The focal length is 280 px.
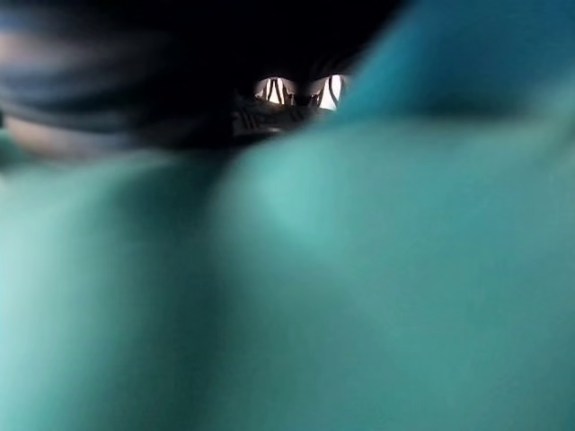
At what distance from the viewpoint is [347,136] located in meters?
0.082

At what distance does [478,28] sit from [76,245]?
0.106 m

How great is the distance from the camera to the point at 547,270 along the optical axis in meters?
0.038

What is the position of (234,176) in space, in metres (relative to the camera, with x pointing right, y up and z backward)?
(-0.013, 0.017, -0.093)

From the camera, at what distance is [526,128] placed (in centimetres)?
8.0

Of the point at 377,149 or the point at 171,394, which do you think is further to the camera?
the point at 377,149

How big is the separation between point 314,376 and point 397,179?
55 mm

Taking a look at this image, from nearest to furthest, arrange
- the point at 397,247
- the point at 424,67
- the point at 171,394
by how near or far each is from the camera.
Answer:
the point at 171,394
the point at 397,247
the point at 424,67

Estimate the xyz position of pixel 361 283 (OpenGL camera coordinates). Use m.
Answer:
(0.012, -0.008, -0.039)

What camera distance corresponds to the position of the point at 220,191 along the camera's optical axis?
0.299 feet

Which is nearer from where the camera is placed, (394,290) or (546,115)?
(394,290)

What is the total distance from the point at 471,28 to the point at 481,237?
56mm

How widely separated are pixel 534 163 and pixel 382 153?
0.111 feet

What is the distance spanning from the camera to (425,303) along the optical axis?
0.036 meters

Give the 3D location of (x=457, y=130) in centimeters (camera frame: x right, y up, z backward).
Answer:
(5.6, 3.0, -8.6)

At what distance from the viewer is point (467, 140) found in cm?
8.4

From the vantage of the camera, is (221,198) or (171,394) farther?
(221,198)

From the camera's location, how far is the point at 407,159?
3.22 inches

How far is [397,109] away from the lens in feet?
0.290

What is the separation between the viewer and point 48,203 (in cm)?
4.7

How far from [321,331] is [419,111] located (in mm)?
82

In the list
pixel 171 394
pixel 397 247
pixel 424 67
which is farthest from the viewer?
pixel 424 67

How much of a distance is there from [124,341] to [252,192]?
60mm
